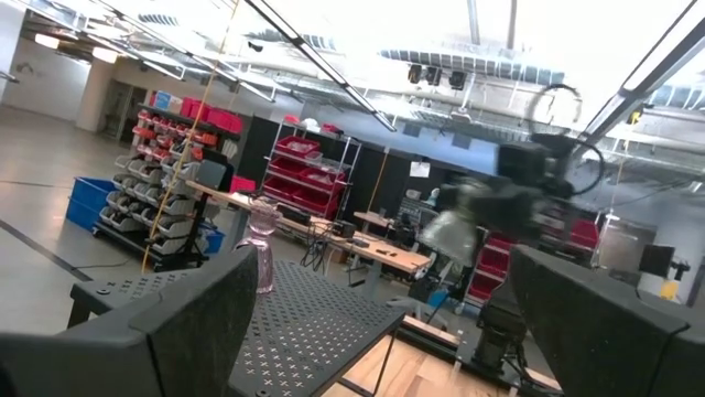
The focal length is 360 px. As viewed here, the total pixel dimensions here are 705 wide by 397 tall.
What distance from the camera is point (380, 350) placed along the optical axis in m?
0.671

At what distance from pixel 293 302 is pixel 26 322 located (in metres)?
2.087

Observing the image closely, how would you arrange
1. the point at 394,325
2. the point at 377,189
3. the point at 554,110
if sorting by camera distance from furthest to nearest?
the point at 377,189 > the point at 554,110 > the point at 394,325

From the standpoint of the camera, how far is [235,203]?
95.18 inches

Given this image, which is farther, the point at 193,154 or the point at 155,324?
the point at 193,154

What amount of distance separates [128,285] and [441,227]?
0.323 metres

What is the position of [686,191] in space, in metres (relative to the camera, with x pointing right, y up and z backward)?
(3.553, 0.115, -3.786)

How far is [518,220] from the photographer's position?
0.409 metres

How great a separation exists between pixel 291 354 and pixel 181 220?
2.879 m

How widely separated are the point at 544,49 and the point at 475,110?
3.940 ft

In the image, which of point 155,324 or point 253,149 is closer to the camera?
point 155,324

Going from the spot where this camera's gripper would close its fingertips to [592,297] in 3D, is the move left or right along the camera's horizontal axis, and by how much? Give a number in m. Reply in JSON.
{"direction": "right", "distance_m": 0.040}

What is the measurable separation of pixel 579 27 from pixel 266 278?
3313 mm

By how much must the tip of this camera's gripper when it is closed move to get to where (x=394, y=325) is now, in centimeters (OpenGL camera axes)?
(4.1, -14.0, -35.0)

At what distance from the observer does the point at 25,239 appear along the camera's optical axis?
2.582m

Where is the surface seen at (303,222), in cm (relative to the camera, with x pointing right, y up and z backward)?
(-33.8, -13.1, -232.8)

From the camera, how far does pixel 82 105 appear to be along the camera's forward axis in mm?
4726

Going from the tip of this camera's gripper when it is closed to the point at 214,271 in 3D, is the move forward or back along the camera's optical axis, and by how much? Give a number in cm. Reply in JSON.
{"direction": "back", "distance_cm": 2.5}

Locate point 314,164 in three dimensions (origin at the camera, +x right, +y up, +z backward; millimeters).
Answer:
(-516, 468, -4504)

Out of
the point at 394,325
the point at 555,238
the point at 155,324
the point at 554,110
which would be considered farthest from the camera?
the point at 554,110

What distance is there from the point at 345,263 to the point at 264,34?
3.009 metres

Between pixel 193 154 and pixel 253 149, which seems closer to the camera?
pixel 193 154

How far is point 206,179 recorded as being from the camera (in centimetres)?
255.3

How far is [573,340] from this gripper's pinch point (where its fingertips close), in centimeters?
5.1

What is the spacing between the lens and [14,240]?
2.509 meters

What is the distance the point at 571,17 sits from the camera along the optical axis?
2.695 metres

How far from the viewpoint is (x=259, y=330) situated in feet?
1.027
